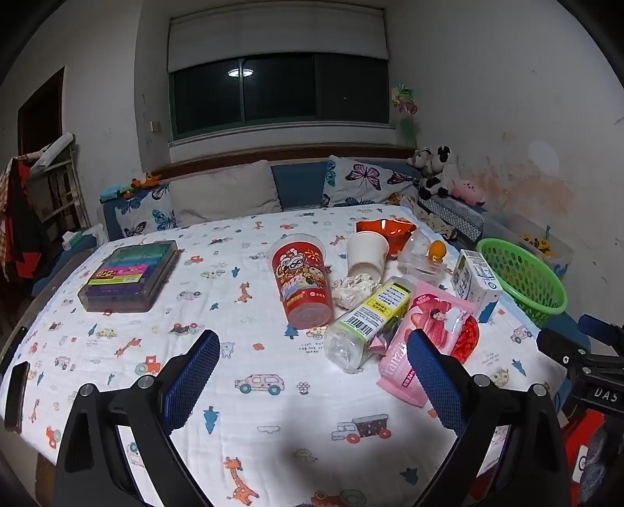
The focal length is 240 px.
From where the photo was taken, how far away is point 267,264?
1.479 ft

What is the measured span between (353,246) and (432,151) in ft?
5.027

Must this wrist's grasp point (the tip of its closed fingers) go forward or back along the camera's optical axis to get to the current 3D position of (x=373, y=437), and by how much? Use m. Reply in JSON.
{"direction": "forward", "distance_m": 0.047}

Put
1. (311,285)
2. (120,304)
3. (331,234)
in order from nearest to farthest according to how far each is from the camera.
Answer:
(311,285) → (120,304) → (331,234)

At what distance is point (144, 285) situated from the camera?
0.342 metres

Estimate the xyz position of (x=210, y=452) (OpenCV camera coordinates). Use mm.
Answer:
(-97, 180, 162)

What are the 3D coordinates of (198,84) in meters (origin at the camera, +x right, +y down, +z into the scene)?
(-1.035, -1.658, 1.557)

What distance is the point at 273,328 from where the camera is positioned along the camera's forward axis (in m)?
0.311

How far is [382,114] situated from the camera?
1947 millimetres

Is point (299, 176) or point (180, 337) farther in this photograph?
point (299, 176)

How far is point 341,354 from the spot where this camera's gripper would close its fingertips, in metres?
0.132

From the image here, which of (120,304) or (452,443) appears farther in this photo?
(120,304)

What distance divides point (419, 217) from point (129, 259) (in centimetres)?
129.6

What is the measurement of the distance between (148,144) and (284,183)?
1.124m

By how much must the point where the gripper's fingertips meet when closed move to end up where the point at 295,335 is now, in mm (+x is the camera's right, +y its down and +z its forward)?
(-21, 56, 169)

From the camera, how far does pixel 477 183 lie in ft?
3.710

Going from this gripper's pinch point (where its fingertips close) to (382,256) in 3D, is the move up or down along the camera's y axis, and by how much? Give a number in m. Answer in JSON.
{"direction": "up", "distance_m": 0.049}

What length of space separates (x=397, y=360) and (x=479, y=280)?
16.9 cm

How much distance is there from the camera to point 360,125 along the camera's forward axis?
1889 mm

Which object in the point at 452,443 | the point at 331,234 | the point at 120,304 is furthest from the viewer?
the point at 331,234

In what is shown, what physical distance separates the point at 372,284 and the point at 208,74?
238.6 cm

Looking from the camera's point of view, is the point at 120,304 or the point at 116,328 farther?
the point at 120,304

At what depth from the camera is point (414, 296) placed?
26.1cm

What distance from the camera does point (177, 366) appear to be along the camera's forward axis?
75 millimetres

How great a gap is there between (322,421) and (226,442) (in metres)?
0.098

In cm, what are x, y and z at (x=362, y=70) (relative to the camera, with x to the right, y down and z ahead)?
(49.5, -186.1, 169.8)

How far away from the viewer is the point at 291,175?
134.1 centimetres
